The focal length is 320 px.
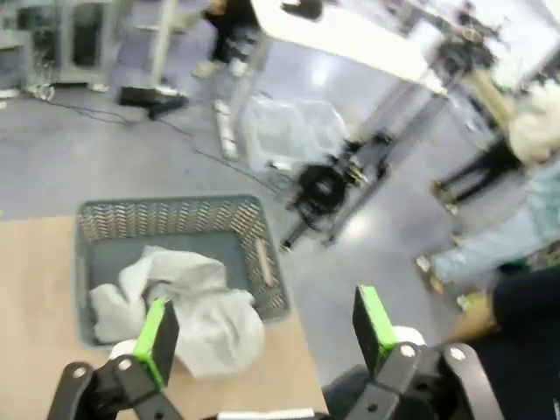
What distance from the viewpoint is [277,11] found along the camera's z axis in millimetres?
1272

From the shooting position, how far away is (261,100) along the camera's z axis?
2.068m

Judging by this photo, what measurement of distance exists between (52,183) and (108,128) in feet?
1.586

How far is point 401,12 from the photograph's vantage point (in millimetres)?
4359

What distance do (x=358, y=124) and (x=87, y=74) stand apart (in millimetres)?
2107

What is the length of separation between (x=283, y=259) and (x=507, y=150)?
6.175 feet

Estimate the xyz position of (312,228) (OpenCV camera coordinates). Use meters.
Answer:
(0.194, 0.056, 1.824)

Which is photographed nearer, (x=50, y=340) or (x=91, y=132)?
(x=50, y=340)

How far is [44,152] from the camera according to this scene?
1411 millimetres

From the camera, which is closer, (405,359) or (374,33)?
(405,359)

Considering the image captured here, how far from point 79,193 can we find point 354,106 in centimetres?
232.9

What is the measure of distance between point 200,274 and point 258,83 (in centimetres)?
219.7

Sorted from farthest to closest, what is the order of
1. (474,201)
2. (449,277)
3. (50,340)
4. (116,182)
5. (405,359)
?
(474,201) → (449,277) → (116,182) → (50,340) → (405,359)

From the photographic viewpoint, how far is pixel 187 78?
2.100m

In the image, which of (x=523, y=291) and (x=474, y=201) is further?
(x=474, y=201)

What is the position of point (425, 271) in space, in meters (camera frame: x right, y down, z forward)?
(1.007, 0.362, 2.010)

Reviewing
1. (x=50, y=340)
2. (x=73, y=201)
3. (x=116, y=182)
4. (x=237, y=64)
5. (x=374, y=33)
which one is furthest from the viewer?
(x=237, y=64)

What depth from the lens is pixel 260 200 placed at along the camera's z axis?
525 mm

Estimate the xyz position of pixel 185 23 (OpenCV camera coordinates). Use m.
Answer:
(-0.673, -1.414, 1.925)

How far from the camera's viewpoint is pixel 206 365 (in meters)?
0.397

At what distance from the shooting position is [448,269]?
181.2cm

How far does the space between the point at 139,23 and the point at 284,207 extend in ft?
6.854

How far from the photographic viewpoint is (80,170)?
1462 millimetres
